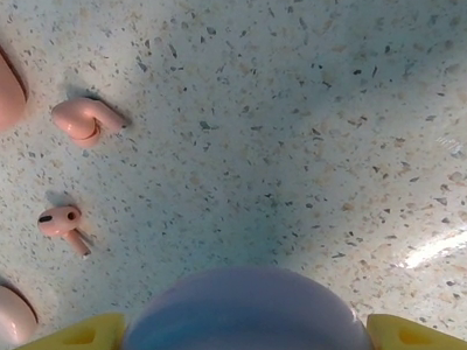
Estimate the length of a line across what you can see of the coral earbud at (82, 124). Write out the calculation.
Physical size ≈ 1.9 cm
Edges: (71, 137), (102, 102)
Apparent size = √((102 − 71)² + (137 − 102)²) = 47 px
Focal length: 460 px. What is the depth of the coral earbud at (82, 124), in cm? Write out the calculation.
Depth = focal length × physical size / apparent size = 460 × 1.9 / 47 = 18.6 cm
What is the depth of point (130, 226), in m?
0.220
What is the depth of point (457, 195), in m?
0.135
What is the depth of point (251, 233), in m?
0.184
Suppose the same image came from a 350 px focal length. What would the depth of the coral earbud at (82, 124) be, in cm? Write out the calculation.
Depth = focal length × physical size / apparent size = 350 × 1.9 / 47 = 14.1 cm
